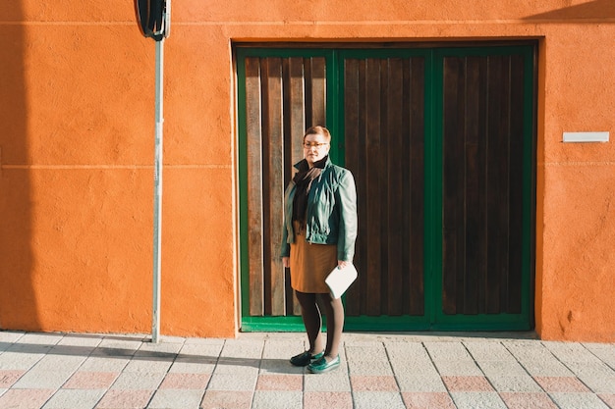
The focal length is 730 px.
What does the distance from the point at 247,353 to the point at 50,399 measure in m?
1.61

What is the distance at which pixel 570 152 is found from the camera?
6.10m

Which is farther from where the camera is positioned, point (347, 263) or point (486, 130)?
point (486, 130)

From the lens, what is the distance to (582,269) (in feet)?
20.2

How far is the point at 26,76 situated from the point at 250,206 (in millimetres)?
2184

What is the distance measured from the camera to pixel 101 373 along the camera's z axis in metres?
5.31

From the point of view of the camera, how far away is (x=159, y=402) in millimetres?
4758

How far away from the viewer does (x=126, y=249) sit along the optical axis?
20.5 ft

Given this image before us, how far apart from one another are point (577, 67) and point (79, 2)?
4.18 m

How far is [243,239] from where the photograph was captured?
21.2 feet

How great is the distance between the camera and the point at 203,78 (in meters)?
6.15

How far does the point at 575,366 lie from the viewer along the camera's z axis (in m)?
5.55

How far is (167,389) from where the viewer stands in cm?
498

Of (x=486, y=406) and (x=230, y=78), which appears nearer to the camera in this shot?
(x=486, y=406)

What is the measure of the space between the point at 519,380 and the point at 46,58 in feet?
15.0

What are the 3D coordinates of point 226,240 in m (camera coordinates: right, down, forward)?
(-0.69, 0.31, 6.23)

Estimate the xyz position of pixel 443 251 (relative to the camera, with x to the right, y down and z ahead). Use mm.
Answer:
(1198, 415, 6457)

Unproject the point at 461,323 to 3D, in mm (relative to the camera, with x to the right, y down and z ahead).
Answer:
(1366, 1056, 6512)

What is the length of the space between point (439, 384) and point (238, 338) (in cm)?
194

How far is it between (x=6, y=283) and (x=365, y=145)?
10.9 ft
